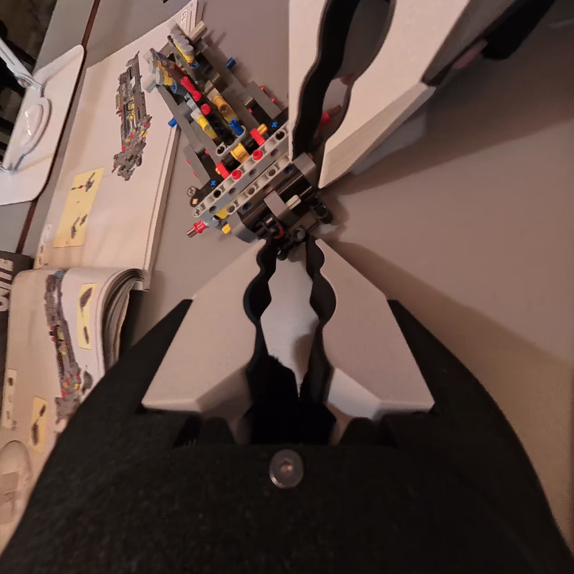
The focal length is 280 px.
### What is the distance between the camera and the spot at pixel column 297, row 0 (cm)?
10.3 cm

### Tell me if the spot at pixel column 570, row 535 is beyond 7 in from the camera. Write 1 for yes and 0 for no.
0

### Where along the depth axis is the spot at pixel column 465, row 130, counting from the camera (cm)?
12.7 cm

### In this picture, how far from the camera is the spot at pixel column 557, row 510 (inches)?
3.8 in

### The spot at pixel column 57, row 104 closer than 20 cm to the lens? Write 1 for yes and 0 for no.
0

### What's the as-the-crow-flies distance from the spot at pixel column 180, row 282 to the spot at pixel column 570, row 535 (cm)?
21.8 cm

